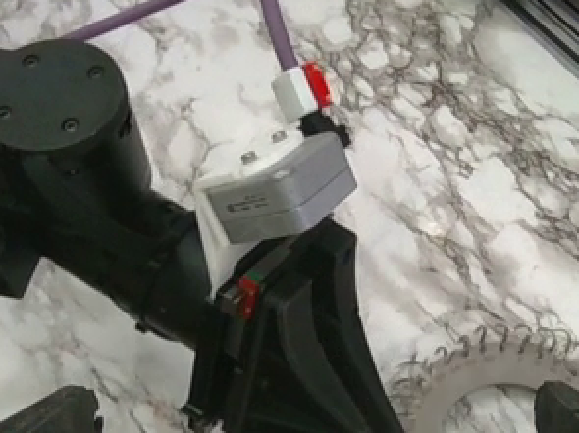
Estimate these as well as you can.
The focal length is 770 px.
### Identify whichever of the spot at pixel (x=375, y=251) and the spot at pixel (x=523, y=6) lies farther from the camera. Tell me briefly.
The spot at pixel (x=523, y=6) is deeper.

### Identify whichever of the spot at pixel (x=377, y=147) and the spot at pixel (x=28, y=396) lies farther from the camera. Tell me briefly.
The spot at pixel (x=377, y=147) is deeper.

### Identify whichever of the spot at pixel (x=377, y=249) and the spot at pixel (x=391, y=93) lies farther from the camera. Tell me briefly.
The spot at pixel (x=391, y=93) is deeper.

